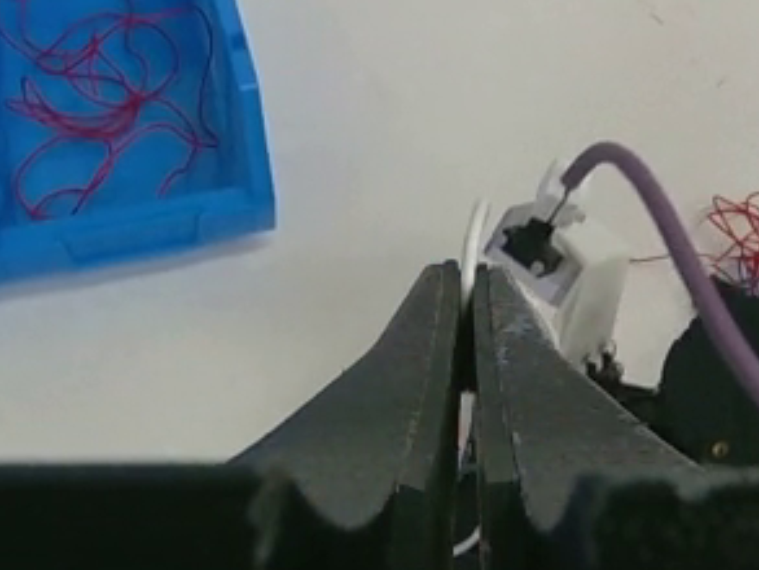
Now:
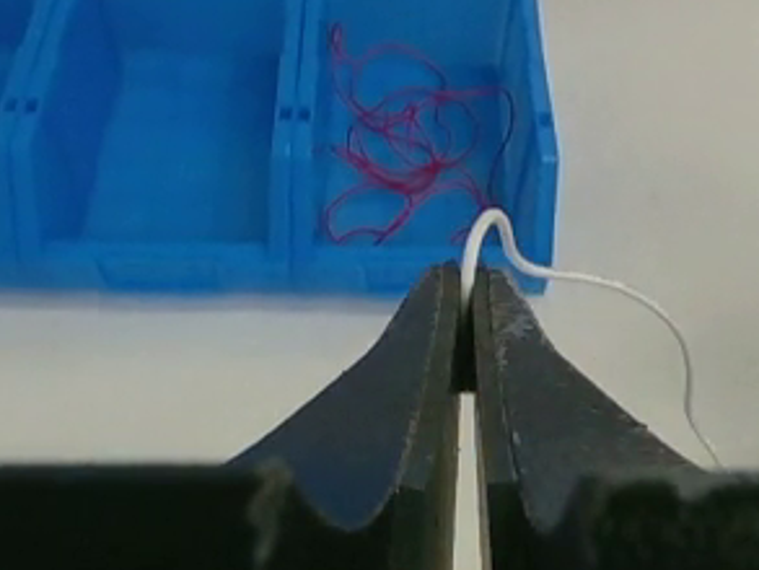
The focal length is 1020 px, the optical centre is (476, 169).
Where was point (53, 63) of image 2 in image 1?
out of view
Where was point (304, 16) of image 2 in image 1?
out of view
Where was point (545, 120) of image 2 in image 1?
[237, 42]
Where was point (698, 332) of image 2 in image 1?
[447, 233]
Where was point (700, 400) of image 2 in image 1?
hidden
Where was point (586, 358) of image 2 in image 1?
[334, 286]
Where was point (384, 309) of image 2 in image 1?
[100, 279]
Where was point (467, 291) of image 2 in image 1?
on the gripper
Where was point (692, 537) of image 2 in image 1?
on the gripper
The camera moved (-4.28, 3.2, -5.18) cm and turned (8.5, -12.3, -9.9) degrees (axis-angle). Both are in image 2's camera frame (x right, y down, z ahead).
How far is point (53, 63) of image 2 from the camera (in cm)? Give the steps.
Same point in image 1: out of view, so can't triangulate
Depth by eye ≈ 59.0 cm
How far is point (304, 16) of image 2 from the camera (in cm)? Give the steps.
Same point in image 1: out of view, so can't triangulate
Depth by eye ≈ 63.4 cm
